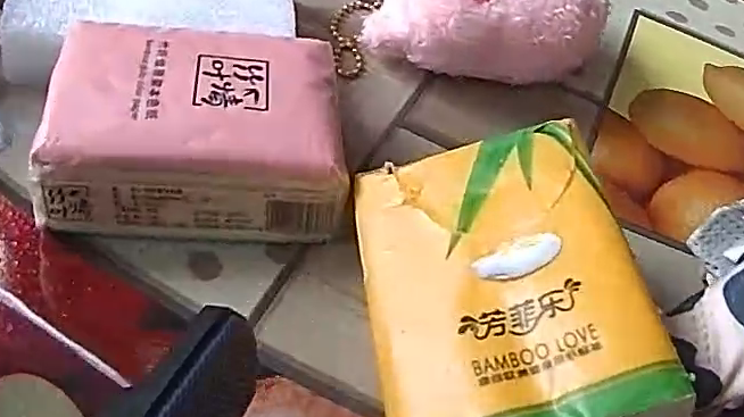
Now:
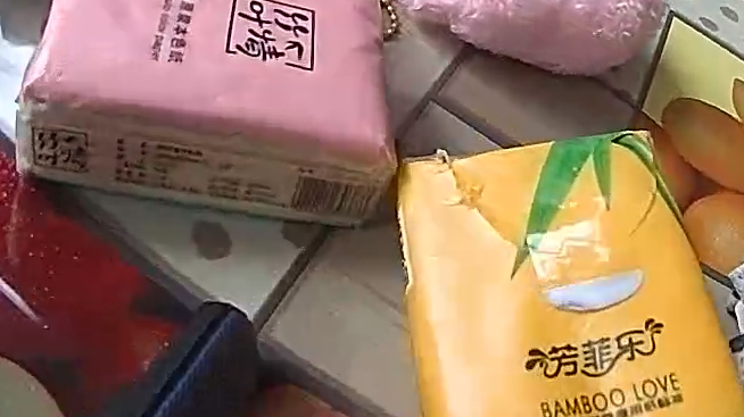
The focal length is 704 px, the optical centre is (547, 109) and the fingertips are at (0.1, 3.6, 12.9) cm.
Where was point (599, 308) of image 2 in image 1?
[523, 275]
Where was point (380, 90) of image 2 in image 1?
[333, 120]
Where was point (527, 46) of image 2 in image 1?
[476, 63]
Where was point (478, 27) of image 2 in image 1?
[430, 54]
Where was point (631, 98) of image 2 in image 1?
[597, 97]
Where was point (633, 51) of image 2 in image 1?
[584, 53]
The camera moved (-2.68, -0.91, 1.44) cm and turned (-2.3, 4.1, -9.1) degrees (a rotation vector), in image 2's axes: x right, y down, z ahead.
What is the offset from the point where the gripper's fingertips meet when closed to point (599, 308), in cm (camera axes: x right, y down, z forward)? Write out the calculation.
Same point in image 1: (523, 275)
Lens distortion: small
With the camera's turn undone = (523, 275) rotated by (2.3, -4.1, 9.1) degrees = (449, 237)
Parallax in x = 449 − 599 = -150 px
Pixels from centre = 449 − 547 = -98 px
Depth = (focal length × move right − pixels from centre × move ahead) / parallax = (704 × (-2.68) − (-98) × 1.44) / (-150) = (-1886.72 − (-141.12)) / (-150) = -1745.6 / (-150) = 11.6 cm
Right of the camera = (x − centre x) × depth / focal length = (599 − 547) × 11.6 / 704 = 0.9 cm
Down from the camera = (y − centre y) × depth / focal length = (308 − 109) × 11.6 / 704 = 3.3 cm
From the fingertips = (right, down, depth) − fingertips = (0.9, 3.3, 11.6) − (0.1, 3.6, 12.9) = (0.8, -0.3, -1.3) cm
Between the fingers? yes
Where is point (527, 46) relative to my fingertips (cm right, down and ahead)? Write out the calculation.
Same point in image 1: (476, 63)
Lens distortion: small
With the camera's turn undone = (476, 63) rotated by (2.3, -4.1, 9.1) degrees = (435, 19)
Parallax in x = 435 − 527 = -92 px
Pixels from centre = 435 − 547 = -112 px
Depth = (focal length × move right − pixels from centre × move ahead) / parallax = (704 × (-2.68) − (-112) × 1.44) / (-92) = (-1886.72 − (-161.28)) / (-92) = -1725.44 / (-92) = 18.8 cm
Right of the camera = (x − centre x) × depth / focal length = (527 − 547) × 18.8 / 704 = -0.5 cm
Down from the camera = (y − centre y) × depth / focal length = (46 − 109) × 18.8 / 704 = -1.7 cm
From the fingertips = (right, down, depth) − fingertips = (-0.5, -1.7, 18.8) − (0.1, 3.6, 12.9) = (-0.6, -5.3, 5.9) cm
Between the fingers? no
